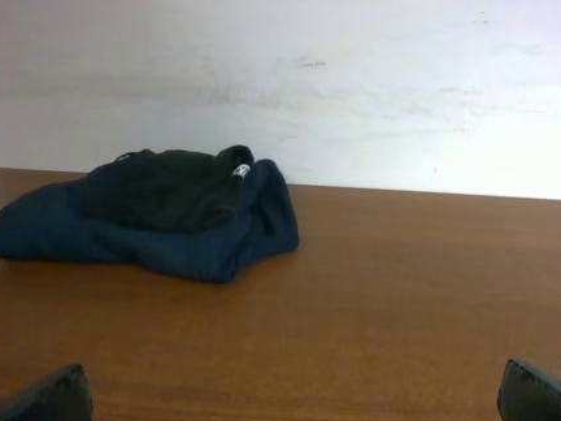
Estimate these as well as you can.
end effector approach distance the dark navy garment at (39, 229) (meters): 0.30
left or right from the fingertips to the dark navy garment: left
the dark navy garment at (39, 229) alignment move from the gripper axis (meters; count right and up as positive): -0.25, -0.10
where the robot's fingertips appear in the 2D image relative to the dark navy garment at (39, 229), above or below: below
